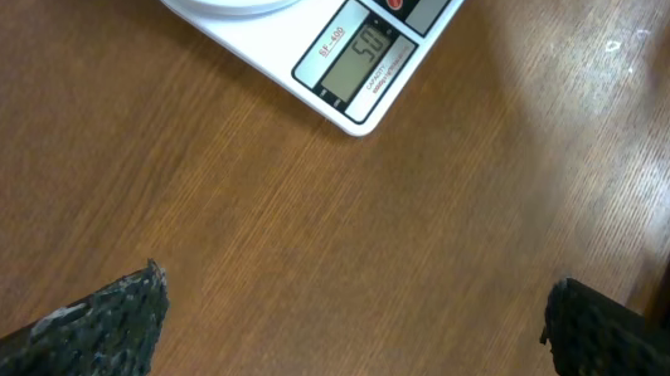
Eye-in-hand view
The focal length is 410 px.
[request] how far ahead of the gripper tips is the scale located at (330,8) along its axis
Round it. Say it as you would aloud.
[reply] Twenty-one centimetres.
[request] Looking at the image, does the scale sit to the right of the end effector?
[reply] No.
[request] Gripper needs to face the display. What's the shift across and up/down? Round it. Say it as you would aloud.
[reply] Zero centimetres right and two centimetres up.
